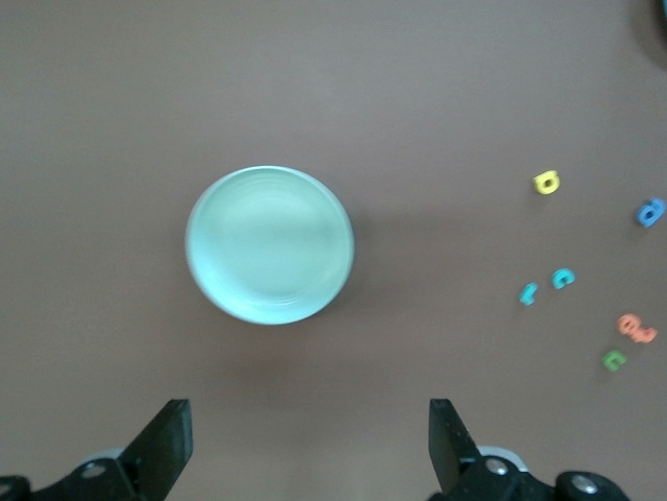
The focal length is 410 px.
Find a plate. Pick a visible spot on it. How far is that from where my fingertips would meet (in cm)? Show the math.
Where the fingertips would meet: at (311, 408), depth ~ 16.4 cm
Plate: at (269, 239), depth ~ 50.9 cm
Ahead = object depth - fingertip depth = 50.9 - 16.4 = 34.5 cm
Right of the fingertips ~ -7.4 cm
Down from the fingertips ~ -8.2 cm
Total distance = sqrt(ahead**2 + right**2 + down**2) = sqrt(34.5**2 + (-7.4)**2 + (-8.2)**2) = 36.2 cm
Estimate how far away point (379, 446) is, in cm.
59.3
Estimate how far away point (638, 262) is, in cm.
53.2
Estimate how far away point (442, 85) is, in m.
0.472
